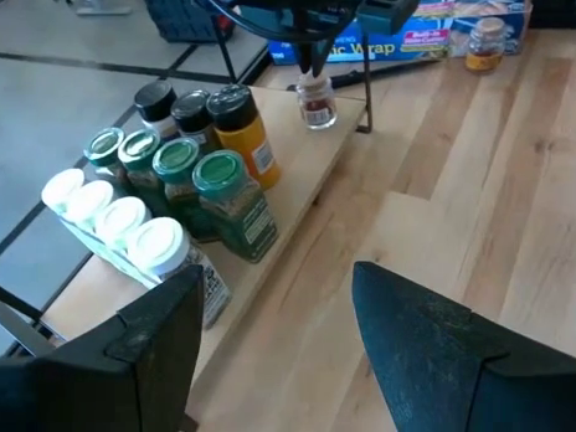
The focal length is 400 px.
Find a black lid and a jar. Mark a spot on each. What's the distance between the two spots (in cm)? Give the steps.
Black lid: at (155, 96), depth ≈ 41.5 cm
Jar: at (232, 201), depth ≈ 32.6 cm
Offset in the image plane ≈ 13.8 cm
Depth offset = 41.5 − 32.6 = 8.9 cm
Straight-line distance = √(offset in the image plane² + depth offset²) = √(13.8² + 8.9²) = 16.4 cm
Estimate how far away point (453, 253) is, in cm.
38.0
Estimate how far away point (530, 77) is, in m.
0.485
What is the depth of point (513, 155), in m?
0.425
